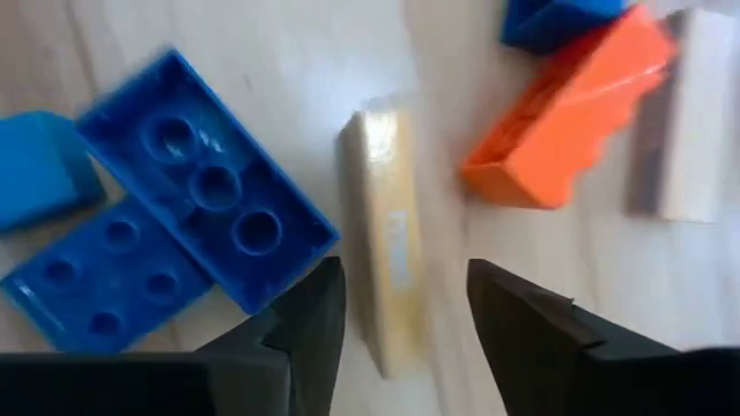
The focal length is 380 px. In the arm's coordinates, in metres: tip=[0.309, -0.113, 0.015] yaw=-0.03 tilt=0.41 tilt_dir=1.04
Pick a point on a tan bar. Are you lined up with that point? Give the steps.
Tan bar: pixel (387, 242)
Spot straight below the gripper: (412, 273)
Offset right in the image ≈ -0.007 m
Offset up in the image ≈ 0.010 m
Image right, in the arm's axes = (cos(yaw), sin(yaw)) = (cos(-0.03), sin(-0.03)) = (1.000, -0.030)
Image up, in the arm's axes = (-sin(yaw), cos(yaw)) = (0.030, 1.000)
Move = offset right × image right + offset up × image up = -0.007 × (1.000, -0.030) + 0.010 × (0.030, 1.000) = (-0.007, 0.010) m
Target = tip + move = (0.309, -0.113) + (-0.007, 0.010) = (0.302, -0.103) m
Length of the move = √((-0.007)² + 0.010²) = 0.012 m
Lined up (within 0.02 m)? 0.012 < 0.02, so yes
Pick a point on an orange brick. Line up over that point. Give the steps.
Orange brick: pixel (568, 104)
Spot straight below the gripper: (412, 273)
Offset right in the image ≈ 0.044 m
Offset up in the image ≈ 0.049 m
Image right, in the arm's axes = (cos(yaw), sin(yaw)) = (cos(-0.03), sin(-0.03)) = (1.000, -0.030)
Image up, in the arm's axes = (-sin(yaw), cos(yaw)) = (0.030, 1.000)
Move = offset right × image right + offset up × image up = 0.044 × (1.000, -0.030) + 0.049 × (0.030, 1.000) = (0.045, 0.048) m
Target = tip + move = (0.309, -0.113) + (0.045, 0.048) = (0.354, -0.065) m
Length of the move = √(0.045² + 0.048²) = 0.066 m
Lined up already (within 0.02 m)? 0.066 ≥ 0.02, so no
